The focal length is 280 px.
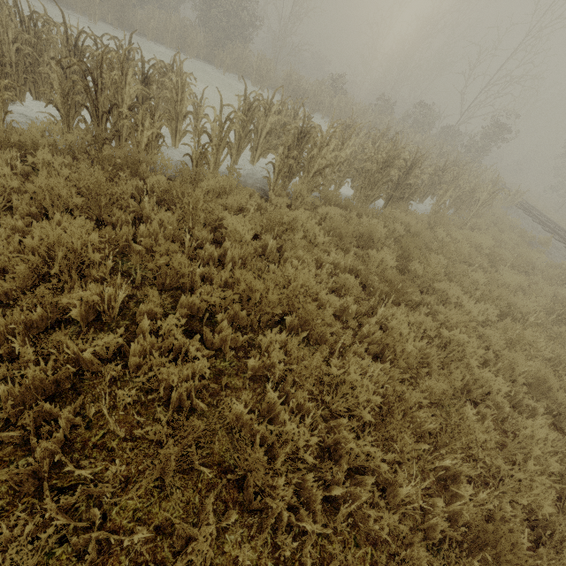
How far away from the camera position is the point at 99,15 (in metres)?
15.7

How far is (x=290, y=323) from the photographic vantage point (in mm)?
3779

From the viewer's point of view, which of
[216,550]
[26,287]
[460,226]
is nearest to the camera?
[216,550]

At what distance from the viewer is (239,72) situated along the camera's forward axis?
61.3 ft

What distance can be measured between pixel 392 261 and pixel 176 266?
387 centimetres

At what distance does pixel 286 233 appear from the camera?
5402mm

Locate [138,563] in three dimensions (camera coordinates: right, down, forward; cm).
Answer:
(-99, 191, 193)

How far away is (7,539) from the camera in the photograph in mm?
1686

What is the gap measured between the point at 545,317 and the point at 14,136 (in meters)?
10.4

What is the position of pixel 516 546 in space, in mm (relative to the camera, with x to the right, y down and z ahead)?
(2239, 2519, 2709)

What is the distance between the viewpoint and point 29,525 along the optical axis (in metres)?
1.64

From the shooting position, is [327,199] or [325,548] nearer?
[325,548]

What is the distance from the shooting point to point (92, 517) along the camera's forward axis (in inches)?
79.0

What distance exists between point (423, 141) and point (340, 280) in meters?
18.1

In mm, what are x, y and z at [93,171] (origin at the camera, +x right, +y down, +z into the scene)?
(-3066, -1808, 4574)

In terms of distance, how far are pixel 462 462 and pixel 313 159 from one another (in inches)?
249

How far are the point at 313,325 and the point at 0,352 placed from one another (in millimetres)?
3055

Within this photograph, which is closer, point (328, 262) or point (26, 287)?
point (26, 287)

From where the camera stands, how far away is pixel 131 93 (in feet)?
17.7

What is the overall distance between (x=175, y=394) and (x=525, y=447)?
13.4 feet

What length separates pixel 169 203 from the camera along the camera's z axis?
4914 millimetres

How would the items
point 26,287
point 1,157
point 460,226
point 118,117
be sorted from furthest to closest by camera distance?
point 460,226, point 118,117, point 1,157, point 26,287

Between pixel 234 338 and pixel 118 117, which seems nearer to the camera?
pixel 234 338
